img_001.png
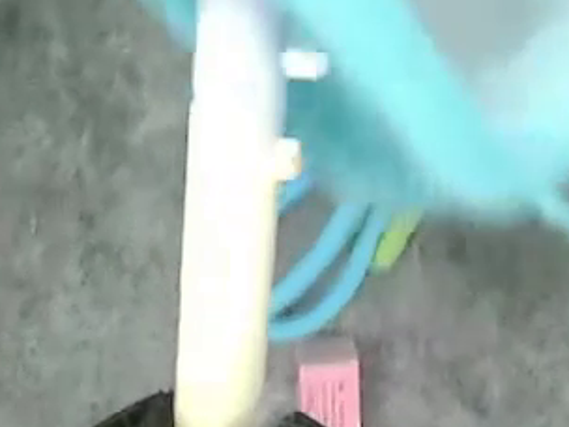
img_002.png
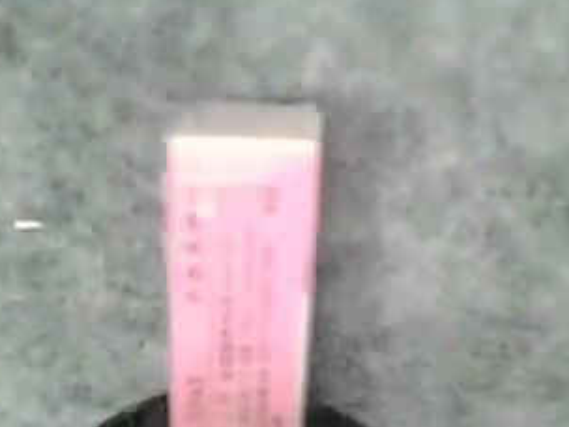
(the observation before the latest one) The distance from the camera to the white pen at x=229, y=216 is 11.2 cm.
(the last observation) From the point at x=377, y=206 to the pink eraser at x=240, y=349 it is 2.5 cm.
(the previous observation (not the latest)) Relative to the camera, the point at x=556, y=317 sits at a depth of 22.6 cm.
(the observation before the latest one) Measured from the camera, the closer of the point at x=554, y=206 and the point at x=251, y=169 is the point at x=251, y=169.
